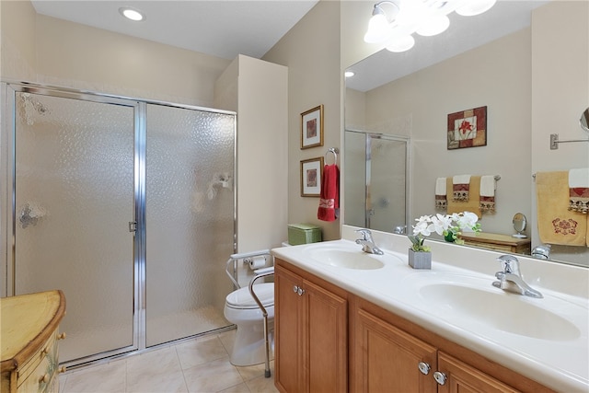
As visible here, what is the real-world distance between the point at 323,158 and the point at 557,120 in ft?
4.27

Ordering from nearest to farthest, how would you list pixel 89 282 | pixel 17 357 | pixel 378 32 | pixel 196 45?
1. pixel 17 357
2. pixel 378 32
3. pixel 89 282
4. pixel 196 45

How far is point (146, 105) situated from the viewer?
2.01 metres

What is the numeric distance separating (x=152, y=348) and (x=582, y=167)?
2.63 m

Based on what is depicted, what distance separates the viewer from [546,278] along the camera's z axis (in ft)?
2.96

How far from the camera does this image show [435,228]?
114 centimetres

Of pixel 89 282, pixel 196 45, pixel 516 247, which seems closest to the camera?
pixel 516 247

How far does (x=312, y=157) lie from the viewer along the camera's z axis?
2.14 metres

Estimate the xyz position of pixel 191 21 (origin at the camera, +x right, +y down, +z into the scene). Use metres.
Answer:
(-0.88, -1.50, 2.28)

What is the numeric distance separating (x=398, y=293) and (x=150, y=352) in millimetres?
2000

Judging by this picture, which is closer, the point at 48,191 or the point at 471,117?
the point at 471,117

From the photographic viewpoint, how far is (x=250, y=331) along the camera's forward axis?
1.87m

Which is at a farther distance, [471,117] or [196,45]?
[196,45]

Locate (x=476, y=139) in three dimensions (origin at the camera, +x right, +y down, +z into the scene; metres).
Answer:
(0.76, -0.24, 1.12)

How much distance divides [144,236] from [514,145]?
7.46ft

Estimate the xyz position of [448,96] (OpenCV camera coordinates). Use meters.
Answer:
(0.71, -0.46, 1.23)

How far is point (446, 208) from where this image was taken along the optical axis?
123 centimetres

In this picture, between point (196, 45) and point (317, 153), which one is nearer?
point (317, 153)

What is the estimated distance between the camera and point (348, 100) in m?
1.78

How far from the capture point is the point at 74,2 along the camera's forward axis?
2.04 meters

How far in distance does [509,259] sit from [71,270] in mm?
2519

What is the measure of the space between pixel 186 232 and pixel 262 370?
3.86 ft

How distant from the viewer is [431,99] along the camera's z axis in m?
1.29
